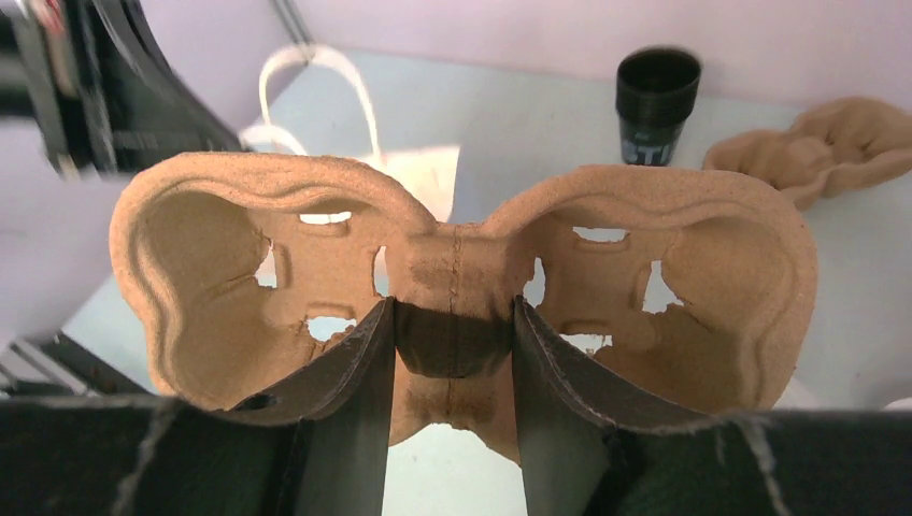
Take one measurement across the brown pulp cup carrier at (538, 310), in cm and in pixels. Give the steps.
True size ~ 20.9 cm
Opposite edges: (125, 298), (808, 319)
Size in pixels = sqrt((808 - 125)**2 + (319 - 298)**2) = 683 px
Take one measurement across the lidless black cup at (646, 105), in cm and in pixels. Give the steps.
True size ~ 8.4 cm
Opposite edges: (615, 103), (692, 108)
Size in pixels = sqrt((692 - 615)**2 + (108 - 103)**2) = 77 px
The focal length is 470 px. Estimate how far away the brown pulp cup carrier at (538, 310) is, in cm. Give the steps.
Distance from the camera = focal length * true size / size in pixels = 470 * 20.9 / 683 = 14.4 cm
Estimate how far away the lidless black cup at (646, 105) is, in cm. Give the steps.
Distance from the camera = focal length * true size / size in pixels = 470 * 8.4 / 77 = 51.3 cm
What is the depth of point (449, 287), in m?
0.138
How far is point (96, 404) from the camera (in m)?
0.034
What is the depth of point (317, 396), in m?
0.077
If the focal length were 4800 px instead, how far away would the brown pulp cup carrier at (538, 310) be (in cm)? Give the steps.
Distance from the camera = focal length * true size / size in pixels = 4800 * 20.9 / 683 = 146.9 cm
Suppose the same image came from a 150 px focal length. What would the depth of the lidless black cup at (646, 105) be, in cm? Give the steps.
Distance from the camera = focal length * true size / size in pixels = 150 * 8.4 / 77 = 16.4 cm
